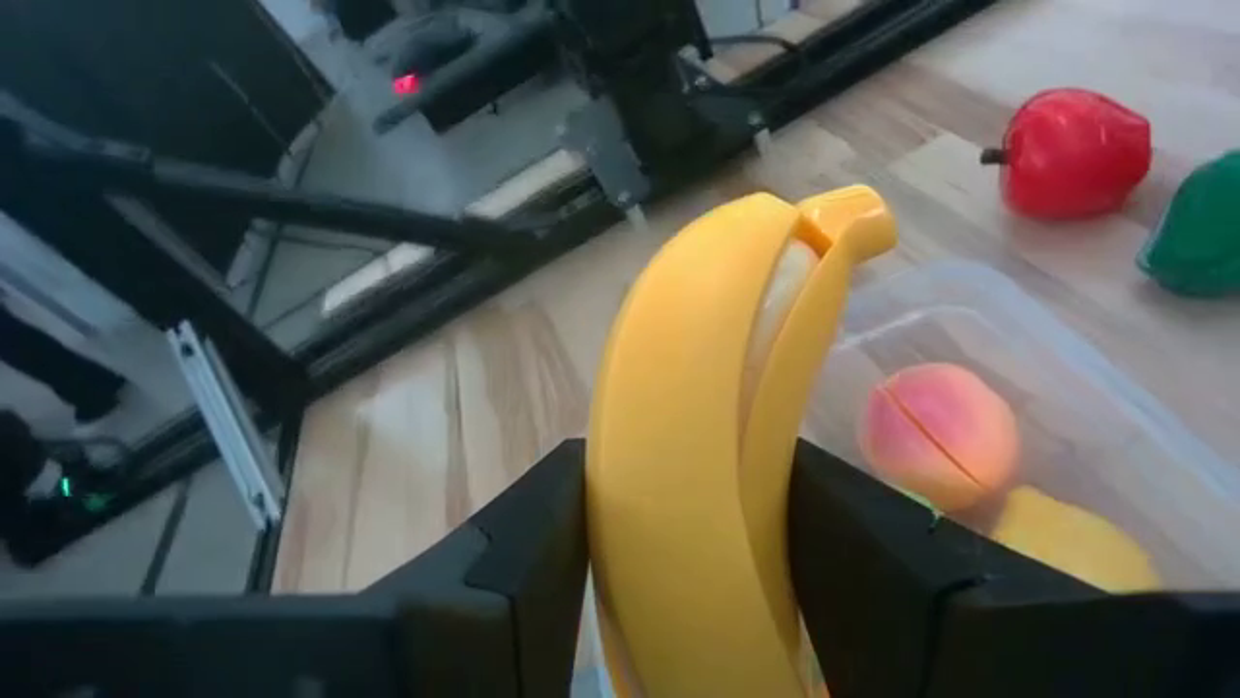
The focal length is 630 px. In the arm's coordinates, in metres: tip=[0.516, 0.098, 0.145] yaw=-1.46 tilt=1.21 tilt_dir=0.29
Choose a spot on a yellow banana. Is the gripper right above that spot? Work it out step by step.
Yellow banana: at (708, 446)
Where the gripper would land: (682, 460)
Offset right in the picture ~ 0.010 m
Offset up in the picture ~ -0.016 m (measured in the arm's xy plane; from this camera angle, the point appears above the landing spot)
Picture right, in the arm's axes = (cos(yaw), sin(yaw)) = (cos(-1.46), sin(-1.46)) = (0.111, -0.994)
Picture up, in the arm's axes = (-sin(yaw), cos(yaw)) = (0.994, 0.111)
Move = offset right * picture right + offset up * picture up = 0.010 * (0.111, -0.994) + (-0.016) * (0.994, 0.111) = (-0.015, -0.012) m
Goal = tip + move = (0.516, 0.098) + (-0.015, -0.012) = (0.501, 0.086) m
Length of the move = sqrt((-0.015)**2 + (-0.012)**2) = 0.019 m
Lined up (within 0.02 m)? 0.019 < 0.02, so yes
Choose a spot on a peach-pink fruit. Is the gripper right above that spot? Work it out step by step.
Peach-pink fruit: at (934, 437)
Where the gripper would land: (682, 460)
Offset right in the picture ~ 0.055 m
Offset up in the picture ~ 0.068 m
Picture right, in the arm's axes = (cos(yaw), sin(yaw)) = (cos(-1.46), sin(-1.46)) = (0.111, -0.994)
Picture up, in the arm's axes = (-sin(yaw), cos(yaw)) = (0.994, 0.111)
Move = offset right * picture right + offset up * picture up = 0.055 * (0.111, -0.994) + 0.068 * (0.994, 0.111) = (0.074, -0.047) m
Goal = tip + move = (0.516, 0.098) + (0.074, -0.047) = (0.590, 0.051) m
Length of the move = sqrt(0.074**2 + (-0.047)**2) = 0.088 m
Lined up (within 0.02 m)? 0.088 >= 0.02, so no
